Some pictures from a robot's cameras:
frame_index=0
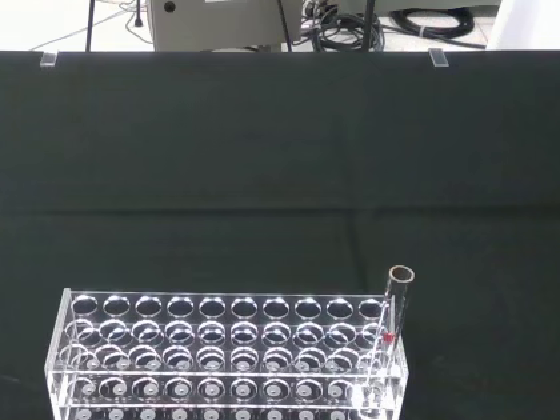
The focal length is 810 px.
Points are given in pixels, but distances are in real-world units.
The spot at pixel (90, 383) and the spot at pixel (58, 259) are 18.2 centimeters apart.
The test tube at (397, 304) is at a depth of 54.8 centimeters.
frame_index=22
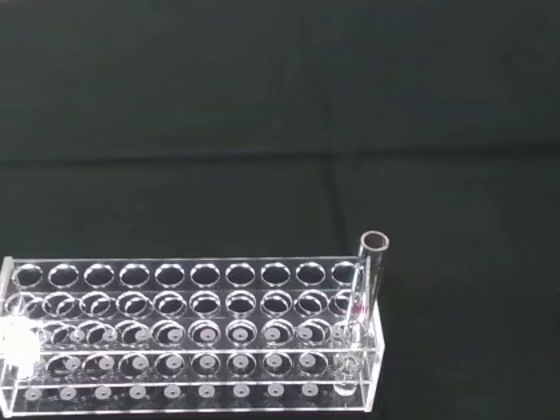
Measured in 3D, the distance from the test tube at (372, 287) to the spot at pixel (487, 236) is 22.2 centimeters.
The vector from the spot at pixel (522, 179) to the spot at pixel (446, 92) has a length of 13.9 centimeters.
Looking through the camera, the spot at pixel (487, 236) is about 68.8 centimeters away.
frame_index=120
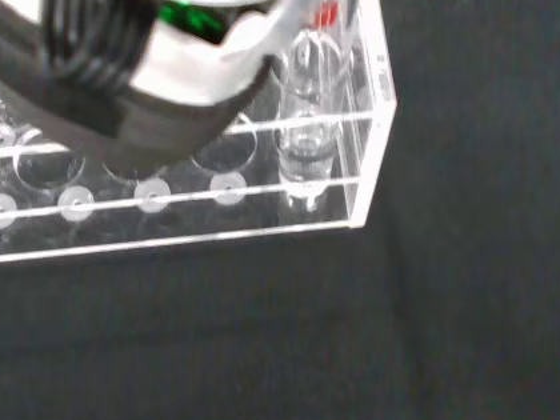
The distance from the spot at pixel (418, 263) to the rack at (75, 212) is 10.9 centimeters.
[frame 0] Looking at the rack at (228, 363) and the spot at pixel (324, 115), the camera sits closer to the rack at (228, 363).
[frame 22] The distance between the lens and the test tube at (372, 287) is 50.0 centimeters.
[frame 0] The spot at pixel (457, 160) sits 90.1 centimeters from the camera.
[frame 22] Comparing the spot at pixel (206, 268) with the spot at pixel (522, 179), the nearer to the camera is the spot at pixel (206, 268).
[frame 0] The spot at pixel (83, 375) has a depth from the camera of 58.2 centimeters.
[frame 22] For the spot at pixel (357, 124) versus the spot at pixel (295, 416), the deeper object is the spot at pixel (357, 124).
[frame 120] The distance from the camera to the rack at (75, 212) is 25.6 centimeters.
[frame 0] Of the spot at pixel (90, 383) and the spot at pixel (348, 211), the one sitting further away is the spot at pixel (348, 211).
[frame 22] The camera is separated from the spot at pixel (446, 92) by 83.8 centimeters.
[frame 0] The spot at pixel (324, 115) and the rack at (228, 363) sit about 42.7 centimeters from each other.
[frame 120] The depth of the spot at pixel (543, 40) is 28.4 centimeters.
